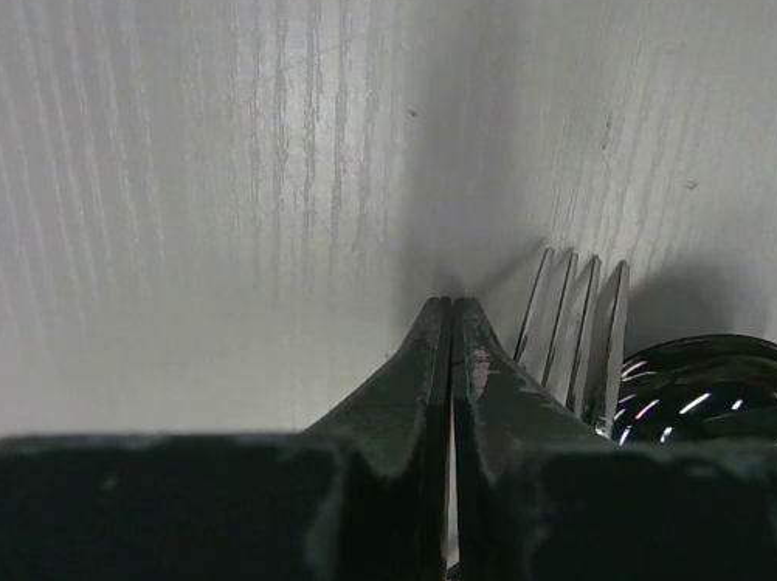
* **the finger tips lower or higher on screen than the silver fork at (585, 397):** Higher.
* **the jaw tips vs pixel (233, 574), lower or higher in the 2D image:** Higher.
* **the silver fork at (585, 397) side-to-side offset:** Right: 1.1 in.
